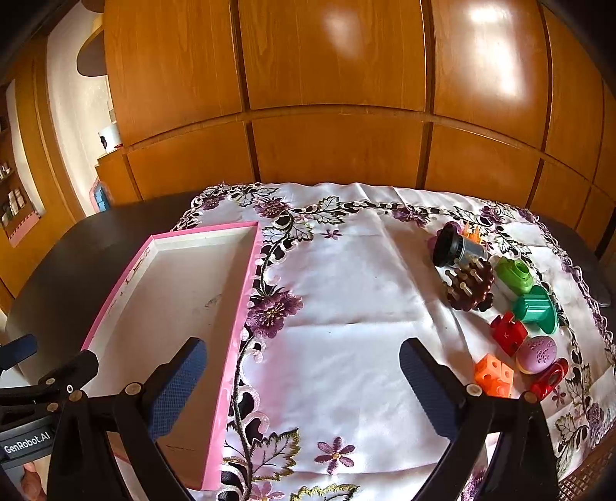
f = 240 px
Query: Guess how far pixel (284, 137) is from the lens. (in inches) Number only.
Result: 17.5
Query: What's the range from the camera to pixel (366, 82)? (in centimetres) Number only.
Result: 34.2
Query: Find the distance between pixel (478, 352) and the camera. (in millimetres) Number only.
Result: 178
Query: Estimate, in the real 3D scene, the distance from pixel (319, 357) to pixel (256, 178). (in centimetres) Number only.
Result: 45.2
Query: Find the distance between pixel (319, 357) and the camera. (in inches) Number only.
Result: 7.7
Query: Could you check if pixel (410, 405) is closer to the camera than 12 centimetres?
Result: No.
